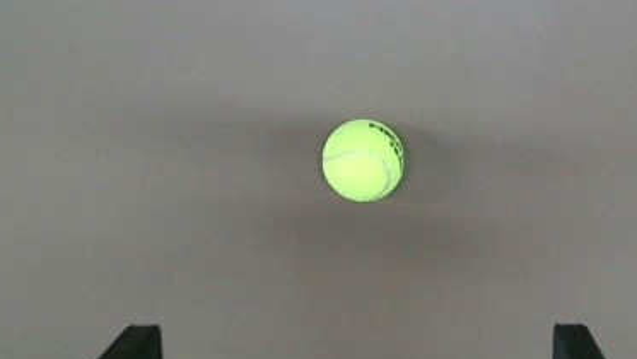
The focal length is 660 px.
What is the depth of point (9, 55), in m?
0.553
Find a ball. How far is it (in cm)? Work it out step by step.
Pixel: (364, 149)
Edge pixels: (323, 160), (403, 160)
Size in pixels = 403 - 323 = 80 px
Real size ~ 6.2 cm
Distance from the camera = focal length * real size / size in pixels = 660 * 6.2 / 80 = 51.1 cm
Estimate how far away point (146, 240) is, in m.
0.581
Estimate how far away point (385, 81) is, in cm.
55.5
